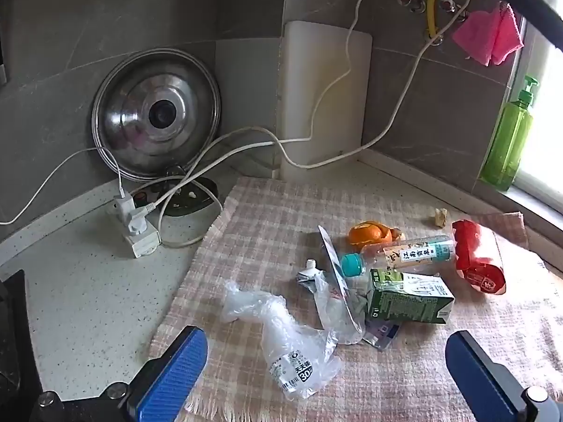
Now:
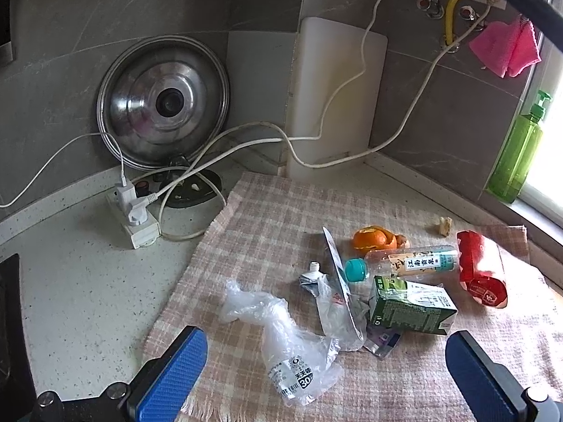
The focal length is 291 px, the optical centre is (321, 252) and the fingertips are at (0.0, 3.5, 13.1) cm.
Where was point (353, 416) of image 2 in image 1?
[355, 408]
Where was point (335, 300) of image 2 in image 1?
[333, 295]
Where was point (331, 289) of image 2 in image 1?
[328, 284]
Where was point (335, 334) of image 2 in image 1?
[334, 328]
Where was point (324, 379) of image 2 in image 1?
[323, 372]
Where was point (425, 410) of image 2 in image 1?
[427, 399]
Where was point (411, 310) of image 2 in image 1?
[407, 301]
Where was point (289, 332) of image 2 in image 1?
[288, 328]
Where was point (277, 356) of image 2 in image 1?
[276, 351]
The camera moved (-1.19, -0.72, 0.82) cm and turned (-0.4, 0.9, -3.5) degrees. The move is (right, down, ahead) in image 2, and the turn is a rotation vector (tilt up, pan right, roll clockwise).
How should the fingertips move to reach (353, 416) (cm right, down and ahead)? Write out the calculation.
Match in image 1: (355, 408)
Lens distortion: too large to triangulate
Depth: about 27.5 cm
Right of the camera: about 3.4 cm
Down from the camera: about 17.6 cm
From the fingertips = (right, down, depth) - fingertips = (3.4, 17.6, 27.5) - (0.0, 3.5, 13.1) = (3.4, 14.1, 14.4) cm
Is that point where the fingertips would close? no
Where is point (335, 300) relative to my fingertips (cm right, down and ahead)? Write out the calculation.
Match in image 1: (333, 295)
Lens distortion: small
With the camera's turn undone = (333, 295) rotated by (0.4, -0.9, 3.5) degrees = (326, 293)
Shift in x = 326 - 335 = -9 px, too small to triangulate
Depth: about 37.2 cm
Right of the camera = (x - centre x) * depth / focal length = (335 - 321) * 37.2 / 291 = 1.8 cm
Down from the camera = (y - centre y) * depth / focal length = (300 - 252) * 37.2 / 291 = 6.1 cm
From the fingertips = (right, down, depth) - fingertips = (1.8, 6.1, 37.2) - (0.0, 3.5, 13.1) = (1.8, 2.6, 24.1) cm
Is that point where the fingertips would close? no
